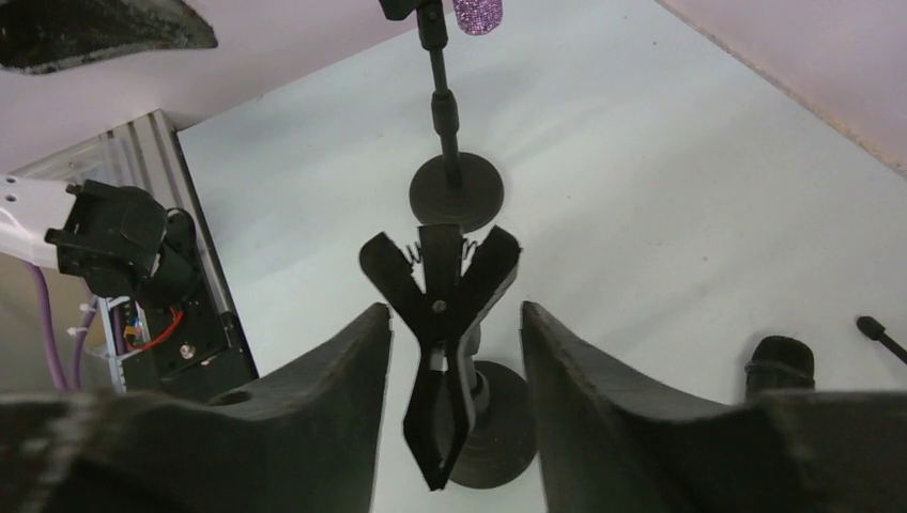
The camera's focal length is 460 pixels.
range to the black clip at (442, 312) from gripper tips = 1.0 cm
